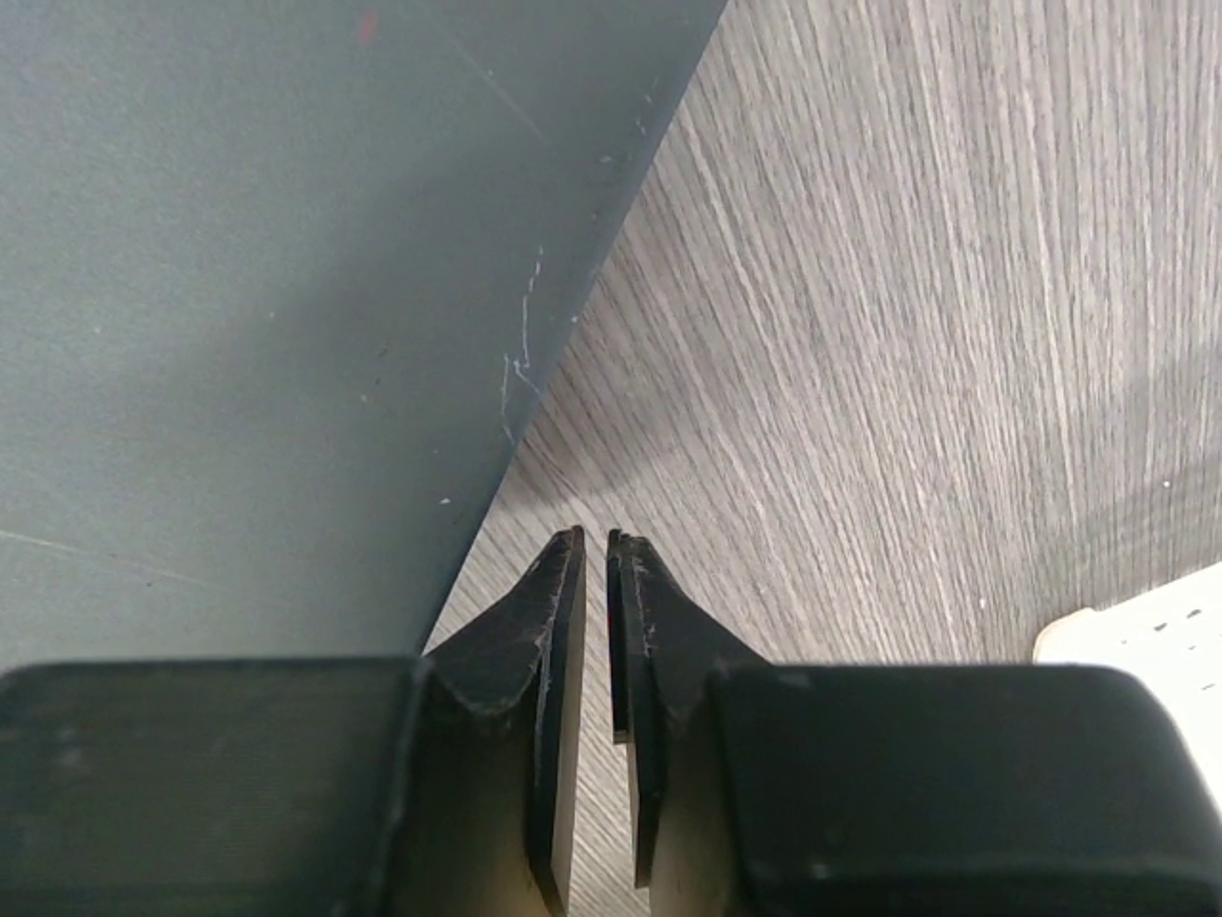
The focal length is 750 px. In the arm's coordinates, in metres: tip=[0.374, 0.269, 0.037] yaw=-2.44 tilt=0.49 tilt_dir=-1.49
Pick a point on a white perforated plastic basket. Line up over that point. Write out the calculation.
White perforated plastic basket: at (1159, 635)
Where the gripper would land: (577, 503)
Error right in the image ≈ 0.201 m
Error up in the image ≈ -0.084 m
Image right, in the arm's axes = (cos(yaw), sin(yaw)) = (cos(-2.44), sin(-2.44)) = (-0.764, -0.645)
Image up, in the arm's axes = (-sin(yaw), cos(yaw)) = (0.645, -0.764)
Move = error right * image right + error up * image up = 0.201 * (-0.764, -0.645) + (-0.084) * (0.645, -0.764) = (-0.208, -0.065) m
New position = tip + move = (0.374, 0.269) + (-0.208, -0.065) = (0.166, 0.204) m
Length of the move = sqrt((-0.208)^2 + (-0.065)^2) = 0.218 m
Lined up before the move (within 0.02 m)? 0.218 >= 0.02, so no
